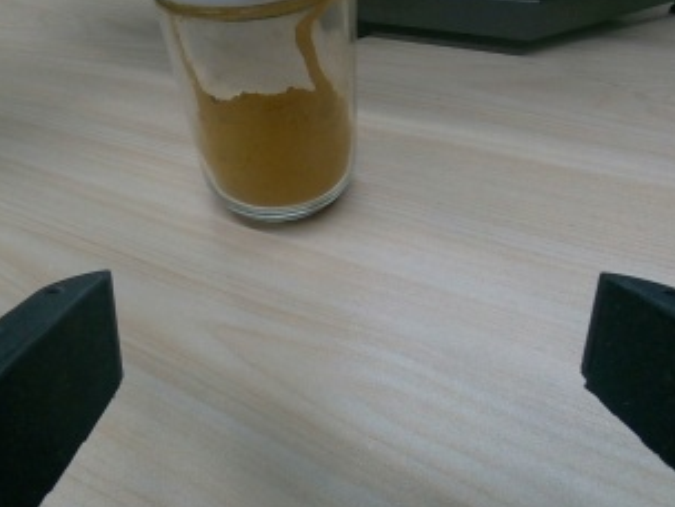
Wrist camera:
**Point [565, 405] from point [613, 214], distance? I need it in inches.**
3.3 inches

**Can you measure point [125, 210] to point [565, 350]? I need it in inches.**
6.3 inches

**Point [511, 405] is how far from point [14, 141]? I need it in inches.**
9.5 inches

